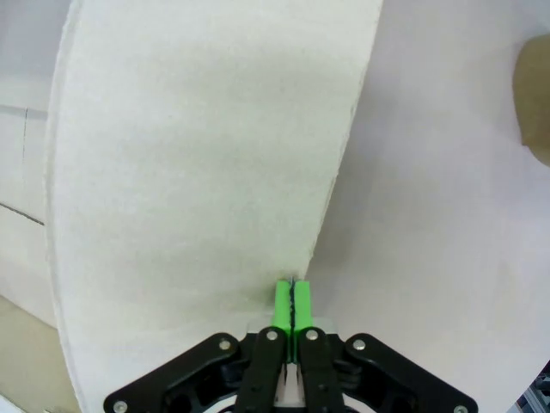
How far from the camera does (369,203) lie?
0.633ft

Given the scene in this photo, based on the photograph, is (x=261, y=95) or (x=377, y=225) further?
(x=377, y=225)

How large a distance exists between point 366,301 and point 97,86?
0.697 feet

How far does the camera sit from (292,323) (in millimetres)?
114

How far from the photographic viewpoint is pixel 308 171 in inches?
4.52

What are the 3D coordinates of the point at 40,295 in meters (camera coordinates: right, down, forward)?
(-0.235, 0.082, 0.235)

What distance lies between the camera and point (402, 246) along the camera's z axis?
0.658ft

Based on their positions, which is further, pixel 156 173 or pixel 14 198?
pixel 14 198

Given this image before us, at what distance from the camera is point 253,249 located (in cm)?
12.4

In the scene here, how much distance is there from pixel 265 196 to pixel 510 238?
0.21 metres

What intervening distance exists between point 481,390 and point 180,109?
0.38m

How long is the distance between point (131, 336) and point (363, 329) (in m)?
0.17

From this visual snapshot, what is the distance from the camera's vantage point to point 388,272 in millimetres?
207

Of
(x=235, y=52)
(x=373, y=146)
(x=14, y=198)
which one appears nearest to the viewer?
(x=235, y=52)

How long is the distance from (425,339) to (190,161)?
235 millimetres

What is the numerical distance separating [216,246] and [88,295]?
6.2 cm

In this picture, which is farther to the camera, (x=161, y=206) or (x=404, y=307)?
(x=404, y=307)

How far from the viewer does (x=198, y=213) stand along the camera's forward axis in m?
0.11

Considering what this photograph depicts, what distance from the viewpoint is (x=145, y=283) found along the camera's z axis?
118 millimetres

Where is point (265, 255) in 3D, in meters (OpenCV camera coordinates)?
(-0.004, 0.017, 0.126)

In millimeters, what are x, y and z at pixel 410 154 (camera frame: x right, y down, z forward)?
(87, -38, 181)

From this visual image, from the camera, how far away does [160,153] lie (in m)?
0.10

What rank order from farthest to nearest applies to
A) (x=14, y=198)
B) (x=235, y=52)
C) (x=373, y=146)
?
1. (x=14, y=198)
2. (x=373, y=146)
3. (x=235, y=52)
